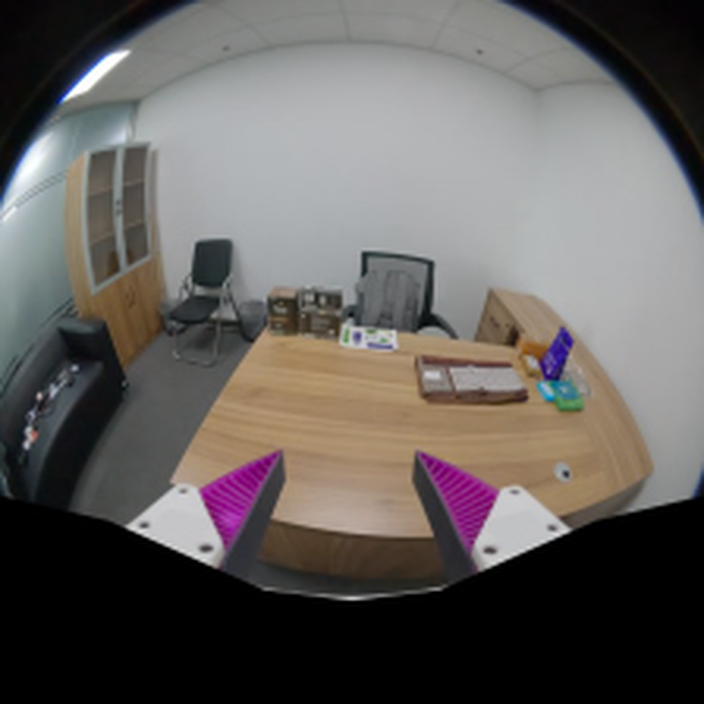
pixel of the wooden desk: (331,410)
